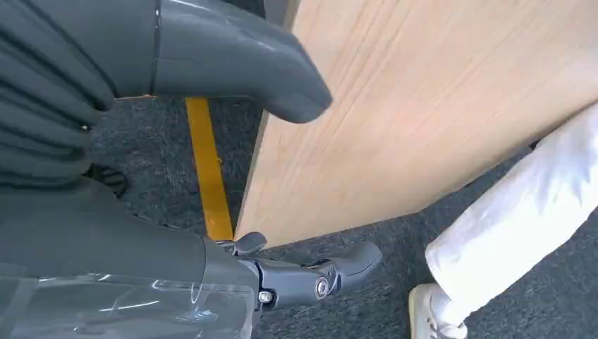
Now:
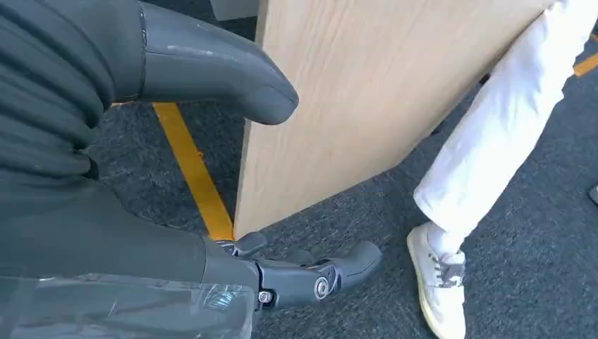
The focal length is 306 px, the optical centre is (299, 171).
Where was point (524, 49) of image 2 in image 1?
[581, 129]
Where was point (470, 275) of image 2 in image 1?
out of view
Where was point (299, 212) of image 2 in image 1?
[303, 241]
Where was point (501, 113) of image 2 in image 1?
[538, 193]
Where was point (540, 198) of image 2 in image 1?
[570, 282]
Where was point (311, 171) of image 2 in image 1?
[319, 208]
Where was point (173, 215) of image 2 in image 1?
[178, 216]
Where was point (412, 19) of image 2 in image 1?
[451, 87]
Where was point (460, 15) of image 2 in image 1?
[510, 88]
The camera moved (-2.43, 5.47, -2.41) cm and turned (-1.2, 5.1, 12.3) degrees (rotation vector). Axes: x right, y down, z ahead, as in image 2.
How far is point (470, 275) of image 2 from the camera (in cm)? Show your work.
Match in image 1: out of view, so can't triangulate
Depth ≈ 84.0 cm
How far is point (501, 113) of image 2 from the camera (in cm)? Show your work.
Match in image 1: (538, 193)
Lens distortion: small
With the camera's turn undone = (538, 193) rotated by (1.2, -5.1, -12.3) degrees = (496, 140)
Shift in y = 140 - 113 = 27 px
Pixels from centre = 140 - 171 = -31 px
Depth = (focal length × move down - pixels from centre × move ahead) / shift = (306 × 5.47 - (-31) × (-2.41)) / 27 = (1673.82 - 74.71) / 27 = 1599.11 / 27 = 59.2 cm
